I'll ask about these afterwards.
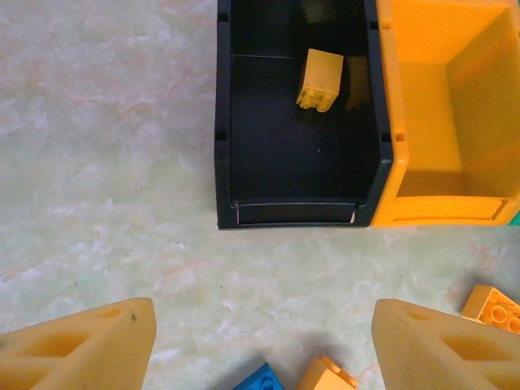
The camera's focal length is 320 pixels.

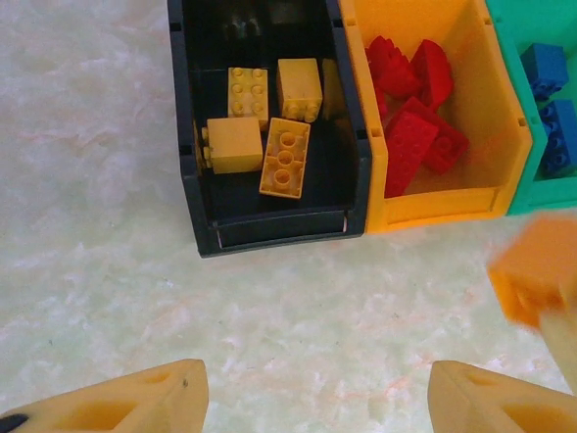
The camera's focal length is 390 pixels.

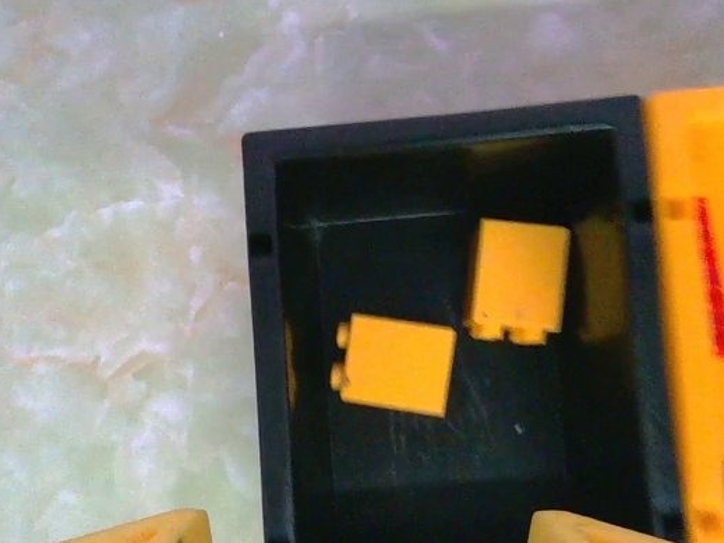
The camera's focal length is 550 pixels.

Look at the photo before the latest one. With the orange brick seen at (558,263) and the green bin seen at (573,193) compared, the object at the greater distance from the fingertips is the green bin.
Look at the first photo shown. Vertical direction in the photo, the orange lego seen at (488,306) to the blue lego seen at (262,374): down.
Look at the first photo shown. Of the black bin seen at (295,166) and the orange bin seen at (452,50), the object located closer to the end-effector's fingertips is the black bin.
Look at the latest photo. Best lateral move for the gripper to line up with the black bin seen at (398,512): right.
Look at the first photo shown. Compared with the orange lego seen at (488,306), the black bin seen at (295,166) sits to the left in the photo.
